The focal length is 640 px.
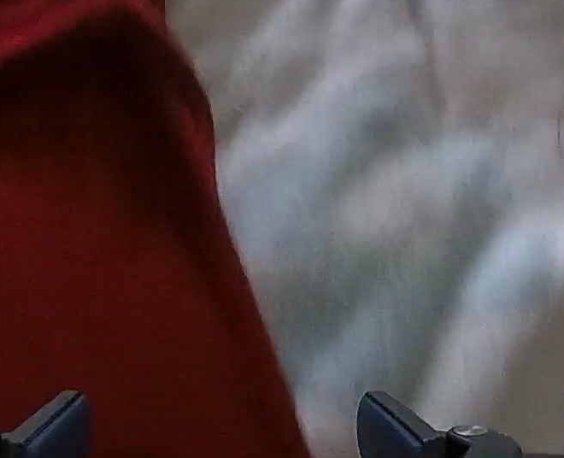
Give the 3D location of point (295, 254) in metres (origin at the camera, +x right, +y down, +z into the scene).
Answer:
(0.005, 0.008, 0.216)

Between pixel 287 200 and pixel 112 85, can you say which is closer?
pixel 287 200

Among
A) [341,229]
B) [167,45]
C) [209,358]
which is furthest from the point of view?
[167,45]

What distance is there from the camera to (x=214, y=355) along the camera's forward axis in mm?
186

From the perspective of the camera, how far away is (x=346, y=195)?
0.233 m

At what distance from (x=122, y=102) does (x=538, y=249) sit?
0.603 feet

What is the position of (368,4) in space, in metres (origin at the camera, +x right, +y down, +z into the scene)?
(0.048, -0.120, 0.327)

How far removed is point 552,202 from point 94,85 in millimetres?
207

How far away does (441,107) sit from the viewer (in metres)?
0.273

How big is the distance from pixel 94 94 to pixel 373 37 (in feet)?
0.452

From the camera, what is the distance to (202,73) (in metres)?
0.299

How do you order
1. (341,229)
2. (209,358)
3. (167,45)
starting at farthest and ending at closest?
(167,45) > (341,229) > (209,358)

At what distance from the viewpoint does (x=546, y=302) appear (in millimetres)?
193

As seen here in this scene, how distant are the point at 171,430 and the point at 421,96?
0.182m

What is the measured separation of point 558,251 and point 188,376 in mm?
132

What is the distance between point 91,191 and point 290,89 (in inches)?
3.93

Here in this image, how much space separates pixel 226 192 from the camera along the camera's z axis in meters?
0.241

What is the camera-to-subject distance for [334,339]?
0.636 ft

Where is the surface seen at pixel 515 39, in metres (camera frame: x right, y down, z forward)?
(0.121, -0.097, 0.303)

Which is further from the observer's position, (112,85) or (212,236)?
(112,85)

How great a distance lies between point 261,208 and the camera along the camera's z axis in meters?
0.232

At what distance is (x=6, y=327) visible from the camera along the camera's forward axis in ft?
0.660

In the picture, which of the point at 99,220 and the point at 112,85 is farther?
the point at 112,85
